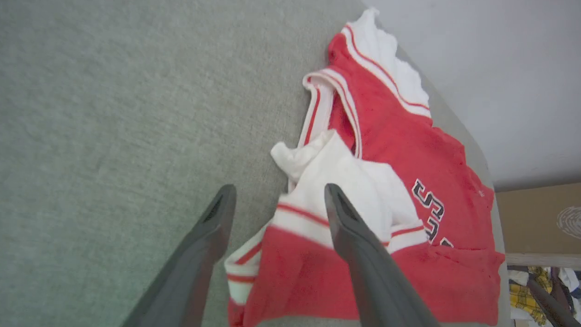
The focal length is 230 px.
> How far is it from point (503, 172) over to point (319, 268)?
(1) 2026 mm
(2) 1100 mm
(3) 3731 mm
2
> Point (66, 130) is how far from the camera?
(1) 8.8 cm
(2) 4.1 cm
1
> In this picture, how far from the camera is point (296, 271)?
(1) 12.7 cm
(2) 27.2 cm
1
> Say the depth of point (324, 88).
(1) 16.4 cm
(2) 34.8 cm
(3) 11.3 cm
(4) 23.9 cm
1
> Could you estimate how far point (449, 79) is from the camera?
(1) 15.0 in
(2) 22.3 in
2
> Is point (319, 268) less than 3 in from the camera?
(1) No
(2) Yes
1
